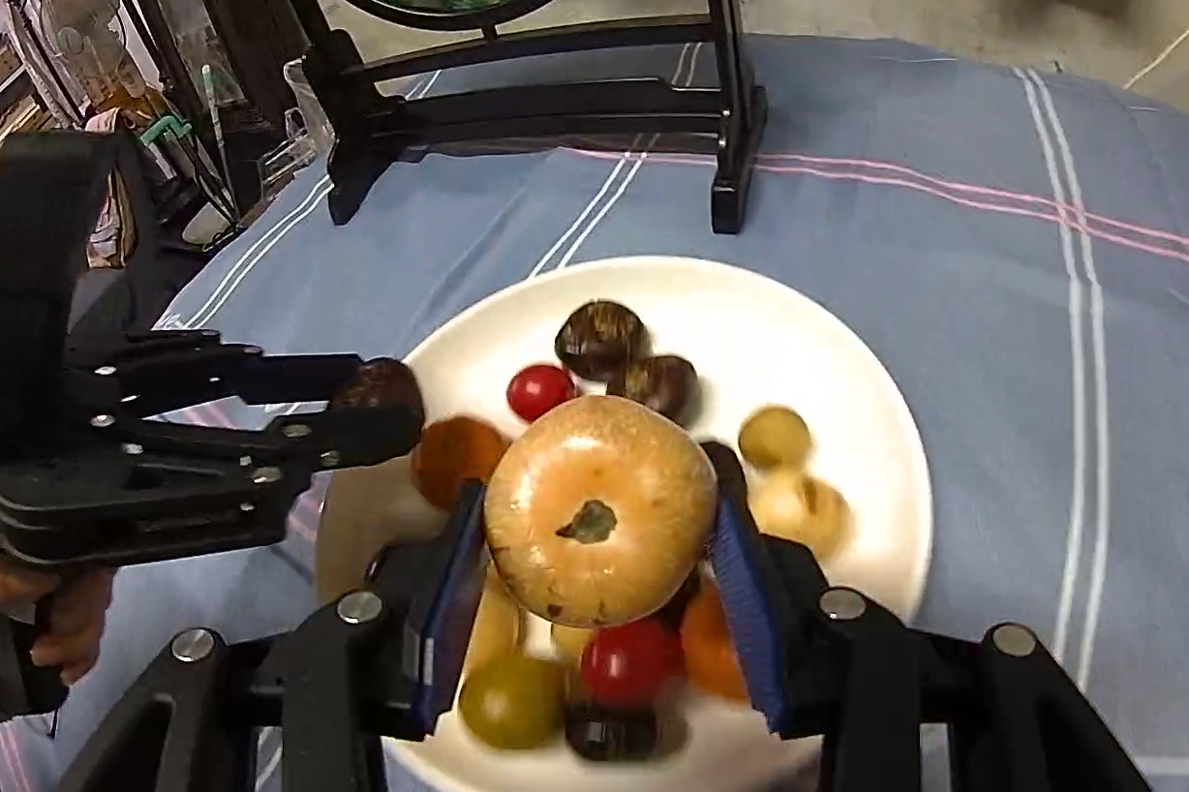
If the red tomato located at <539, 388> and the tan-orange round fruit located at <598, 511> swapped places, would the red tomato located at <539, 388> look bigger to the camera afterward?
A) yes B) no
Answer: A)
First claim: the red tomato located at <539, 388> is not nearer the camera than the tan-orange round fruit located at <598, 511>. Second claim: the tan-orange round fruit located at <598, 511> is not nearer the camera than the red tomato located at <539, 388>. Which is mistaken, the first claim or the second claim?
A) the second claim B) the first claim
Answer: A)
